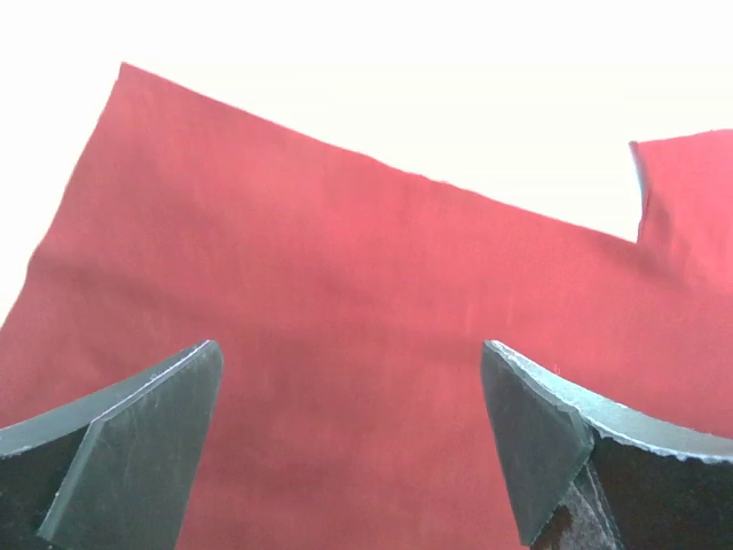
How much farther forward along the approach axis is the maroon cloth at pixel [349, 280] than the fingertips in centimetres? 8.7 cm
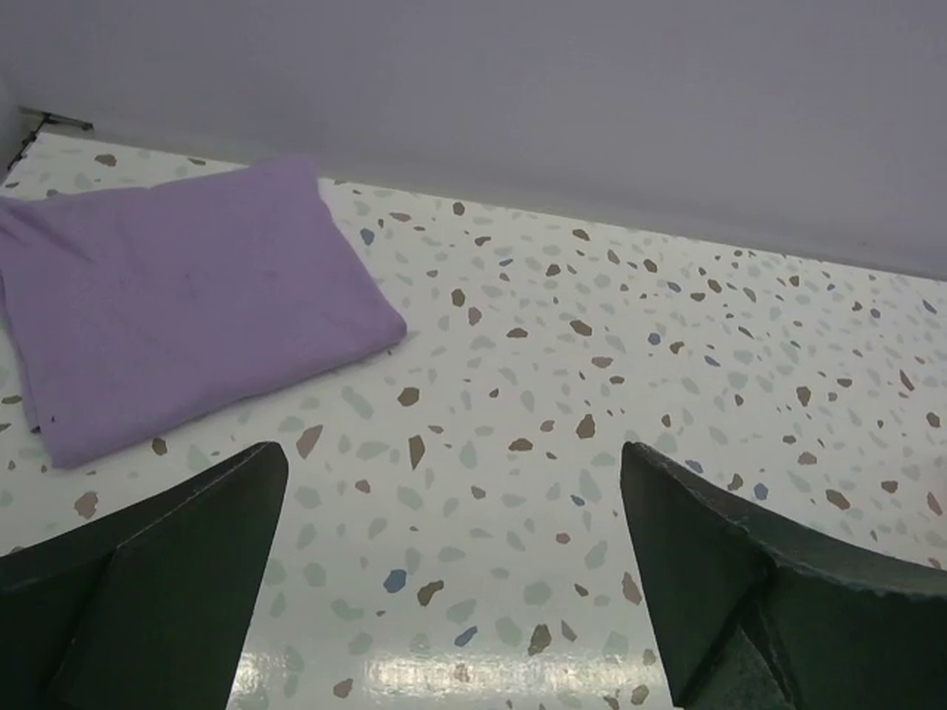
How much farther forward along the approach axis is the cloth at pixel [163, 303] than the fingertips in centimetres? 22.1 cm
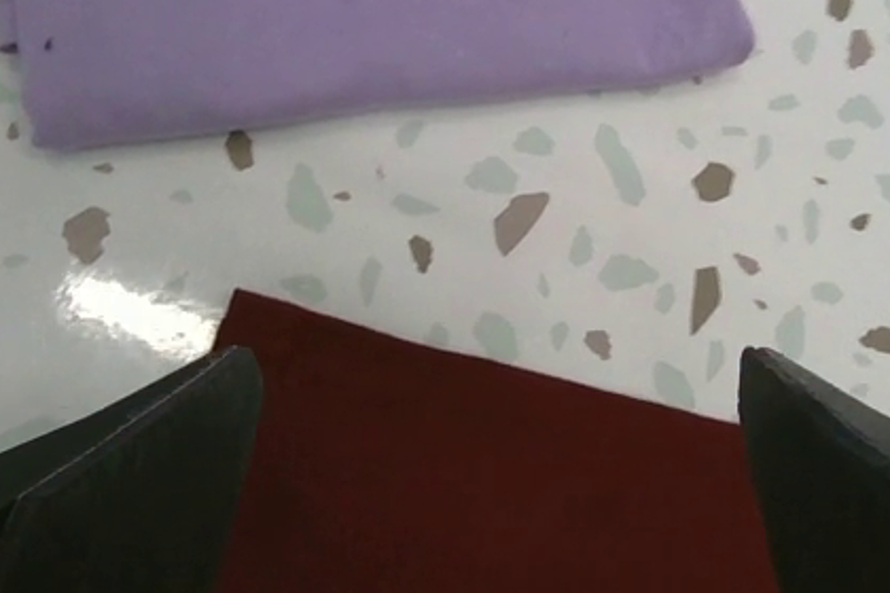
How much farther forward along the approach axis is the maroon cloth at pixel [477, 541] than the fingertips in centimetres? 1.6 cm
